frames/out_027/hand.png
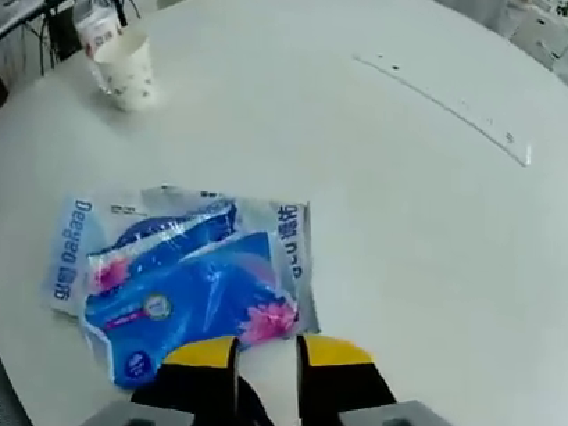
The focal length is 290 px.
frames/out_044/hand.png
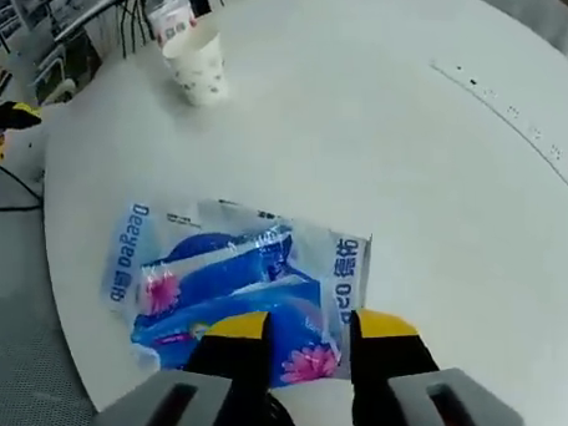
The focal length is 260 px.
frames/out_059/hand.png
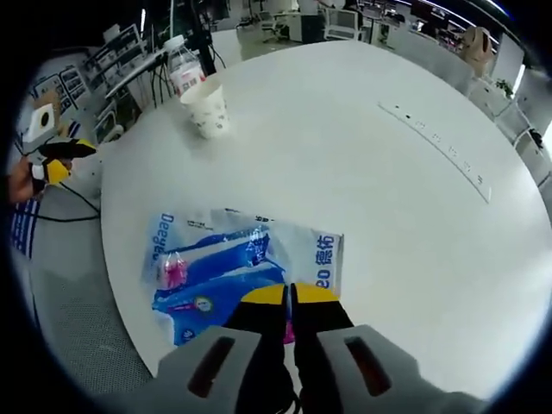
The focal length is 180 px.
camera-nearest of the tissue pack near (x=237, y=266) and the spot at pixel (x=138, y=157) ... The tissue pack near (x=237, y=266).
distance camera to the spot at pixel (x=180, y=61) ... 7.2 inches.
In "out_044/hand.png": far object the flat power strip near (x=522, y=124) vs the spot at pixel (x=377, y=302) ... The flat power strip near (x=522, y=124).
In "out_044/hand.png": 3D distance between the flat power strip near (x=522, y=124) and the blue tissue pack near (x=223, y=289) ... 15.4 inches.
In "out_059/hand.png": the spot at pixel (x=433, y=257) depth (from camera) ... 6.1 inches.
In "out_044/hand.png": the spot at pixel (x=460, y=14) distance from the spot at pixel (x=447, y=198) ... 21.2 inches.
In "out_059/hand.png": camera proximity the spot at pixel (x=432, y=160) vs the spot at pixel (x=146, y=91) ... The spot at pixel (x=432, y=160).
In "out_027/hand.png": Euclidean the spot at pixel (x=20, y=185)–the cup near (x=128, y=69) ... 7.7 inches.
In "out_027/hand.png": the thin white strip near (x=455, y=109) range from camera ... 13.2 inches.
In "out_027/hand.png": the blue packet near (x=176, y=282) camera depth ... 6.9 inches.
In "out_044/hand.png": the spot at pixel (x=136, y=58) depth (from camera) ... 15.4 inches.
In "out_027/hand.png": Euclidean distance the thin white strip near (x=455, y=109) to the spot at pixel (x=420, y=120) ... 3.1 inches.
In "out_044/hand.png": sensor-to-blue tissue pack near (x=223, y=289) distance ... 6.5 inches.
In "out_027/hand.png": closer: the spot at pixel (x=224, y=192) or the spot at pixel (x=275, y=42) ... The spot at pixel (x=224, y=192).
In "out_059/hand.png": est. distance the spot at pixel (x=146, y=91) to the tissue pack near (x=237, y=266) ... 67.2 inches.
